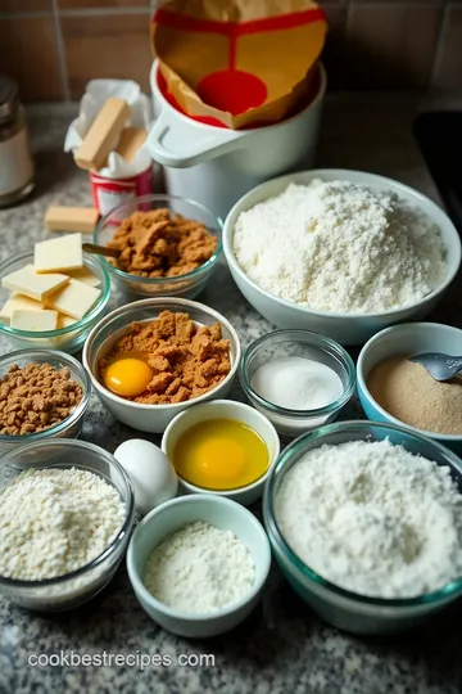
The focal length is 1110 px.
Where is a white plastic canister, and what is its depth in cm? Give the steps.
Pixel: (229, 151)
Opposite edges: (153, 158), (316, 143)
Size in the image = √((316 − 153)² + (158 − 143)²) = 164 px
True size ≈ 13.9 cm
Distance = focal length × true size ÷ size in the image = 1110 × 13.9 ÷ 164 = 94.1 cm
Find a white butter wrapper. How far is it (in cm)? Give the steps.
Pixel: (135, 121)
Opposite edges: (104, 80), (123, 177)
Size in the image = √((123 − 104)² + (177 − 80)²) = 99 px
True size ≈ 9.2 cm
Distance = focal length × true size ÷ size in the image = 1110 × 9.2 ÷ 99 = 103.2 cm
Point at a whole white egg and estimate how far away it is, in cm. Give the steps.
Pixel: (148, 473)
Opposite edges: (131, 438), (162, 503)
Size in the image = √((162 − 131)² + (503 − 438)²) = 72 px
True size ≈ 4.9 cm
Distance = focal length × true size ÷ size in the image = 1110 × 4.9 ÷ 72 = 75.5 cm
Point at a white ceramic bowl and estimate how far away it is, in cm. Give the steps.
Pixel: (121, 328)
Opposite edges: (95, 390), (225, 319)
Size in the image = √((225 − 95)² + (390 − 319)²) = 148 px
True size ≈ 11.5 cm
Distance = focal length × true size ÷ size in the image = 1110 × 11.5 ÷ 148 = 86.2 cm
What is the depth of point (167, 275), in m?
0.918
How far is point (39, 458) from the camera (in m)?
0.792
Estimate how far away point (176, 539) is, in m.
0.762
